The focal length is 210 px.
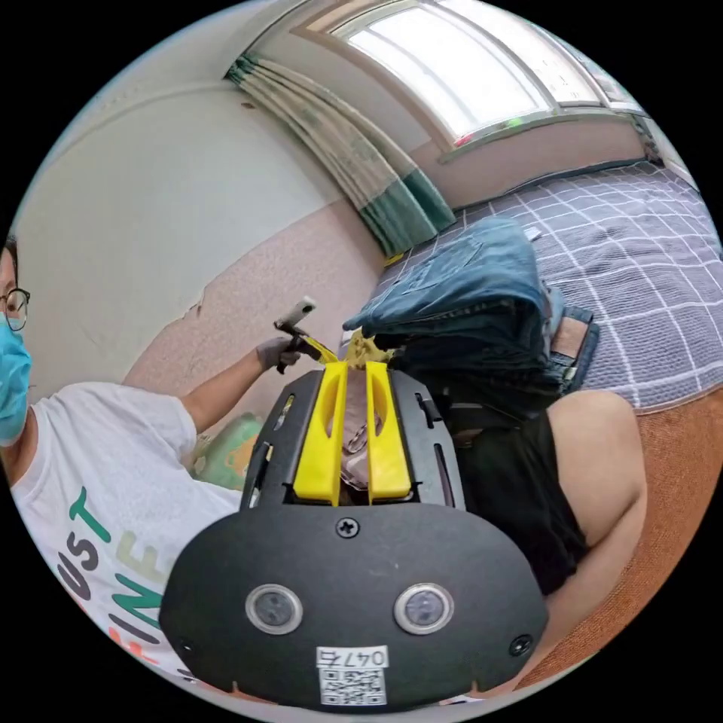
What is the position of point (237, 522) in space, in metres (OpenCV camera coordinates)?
(-0.035, 0.041, 0.042)

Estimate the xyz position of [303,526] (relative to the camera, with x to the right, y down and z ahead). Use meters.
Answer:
(-0.016, 0.040, 0.044)

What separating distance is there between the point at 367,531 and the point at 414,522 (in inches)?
0.48

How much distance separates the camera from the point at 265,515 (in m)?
0.045

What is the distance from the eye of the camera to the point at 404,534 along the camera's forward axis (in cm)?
4.3

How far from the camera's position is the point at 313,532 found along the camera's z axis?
43 millimetres

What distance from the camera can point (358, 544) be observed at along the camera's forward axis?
4.1 cm

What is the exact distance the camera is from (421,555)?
0.127ft

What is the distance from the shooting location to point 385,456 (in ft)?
0.230

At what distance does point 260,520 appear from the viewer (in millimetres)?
44

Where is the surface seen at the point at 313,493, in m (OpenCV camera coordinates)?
(-0.016, 0.039, 0.059)

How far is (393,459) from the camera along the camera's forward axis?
0.069m

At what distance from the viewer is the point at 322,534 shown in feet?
0.141
